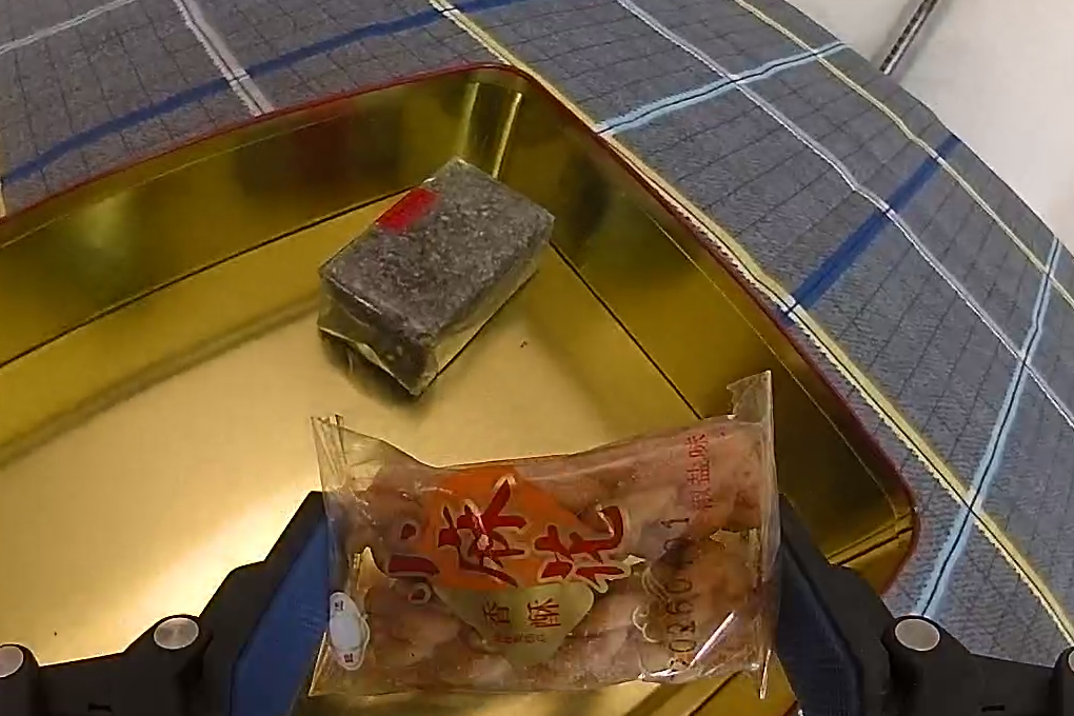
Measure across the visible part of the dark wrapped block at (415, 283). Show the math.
Actual size ≈ 6.4 cm
Opposite edges: (353, 351), (507, 185)
Size in pixels = √((507 − 353)² + (351 − 185)²) = 226 px
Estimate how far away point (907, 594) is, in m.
0.173
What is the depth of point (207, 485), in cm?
14.4
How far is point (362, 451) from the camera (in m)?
0.114
